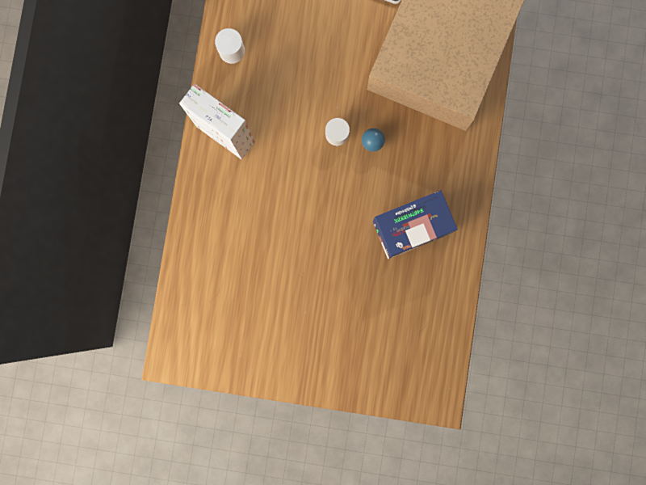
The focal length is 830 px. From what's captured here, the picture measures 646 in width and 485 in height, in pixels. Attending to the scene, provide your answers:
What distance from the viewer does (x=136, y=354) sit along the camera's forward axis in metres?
2.114

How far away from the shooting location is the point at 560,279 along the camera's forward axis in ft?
6.950

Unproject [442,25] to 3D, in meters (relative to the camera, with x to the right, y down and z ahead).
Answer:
(0.194, -0.353, 1.354)

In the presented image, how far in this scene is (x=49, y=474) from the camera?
209.1 centimetres

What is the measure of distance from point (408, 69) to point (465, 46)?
0.331 ft

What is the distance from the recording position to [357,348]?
1400 millimetres

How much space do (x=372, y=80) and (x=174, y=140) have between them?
0.919 metres

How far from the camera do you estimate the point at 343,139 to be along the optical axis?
139.4 centimetres

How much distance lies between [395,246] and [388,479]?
94.5 centimetres

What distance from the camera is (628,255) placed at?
6.960 feet

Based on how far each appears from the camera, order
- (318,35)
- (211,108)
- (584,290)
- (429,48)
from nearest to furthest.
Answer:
1. (211,108)
2. (429,48)
3. (318,35)
4. (584,290)

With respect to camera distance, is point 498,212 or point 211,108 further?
point 498,212

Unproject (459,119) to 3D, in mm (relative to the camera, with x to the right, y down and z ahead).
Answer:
(226, -203, 1375)

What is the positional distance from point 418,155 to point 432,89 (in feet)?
0.420

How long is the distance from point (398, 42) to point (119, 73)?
73.7cm

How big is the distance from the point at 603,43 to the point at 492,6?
0.941 m

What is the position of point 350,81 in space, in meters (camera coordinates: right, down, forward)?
(0.047, -0.278, 1.438)

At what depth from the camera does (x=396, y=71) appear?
1349 millimetres

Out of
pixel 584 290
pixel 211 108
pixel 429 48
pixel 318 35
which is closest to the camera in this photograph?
pixel 211 108

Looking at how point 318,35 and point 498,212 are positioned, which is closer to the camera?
point 318,35

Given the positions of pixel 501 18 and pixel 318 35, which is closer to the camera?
pixel 501 18

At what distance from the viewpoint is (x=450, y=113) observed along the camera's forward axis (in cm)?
136.5

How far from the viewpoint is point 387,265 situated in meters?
1.411
